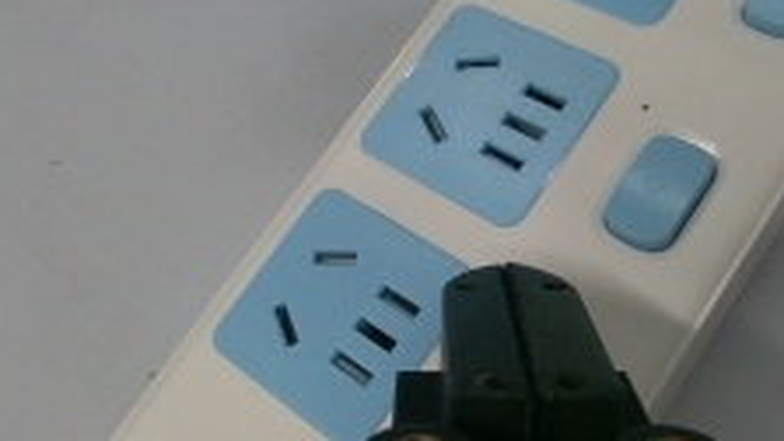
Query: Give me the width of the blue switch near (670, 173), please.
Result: about 1.2 cm
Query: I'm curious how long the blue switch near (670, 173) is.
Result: about 1.8 cm
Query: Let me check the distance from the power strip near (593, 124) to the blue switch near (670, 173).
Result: about 1.5 cm
